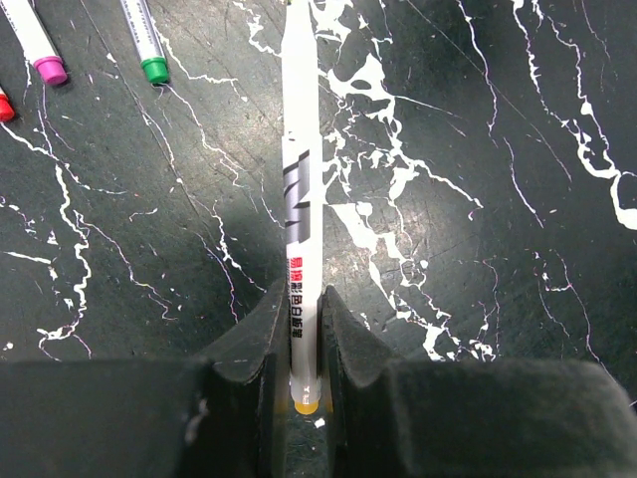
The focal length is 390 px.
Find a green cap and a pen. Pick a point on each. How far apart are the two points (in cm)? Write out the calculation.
Green cap: pixel (155, 70), depth ≈ 16.3 cm
Pen: pixel (41, 54), depth ≈ 15.5 cm
Gap across the image ≈ 4.3 cm
Depth gap = 16.3 − 15.5 = 0.8 cm
Straight-line distance = √(gap across the image² + depth gap²) = √(4.3² + 0.8²) = 4.4 cm
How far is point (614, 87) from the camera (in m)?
0.21
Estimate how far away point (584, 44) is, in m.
0.20
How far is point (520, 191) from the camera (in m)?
0.21
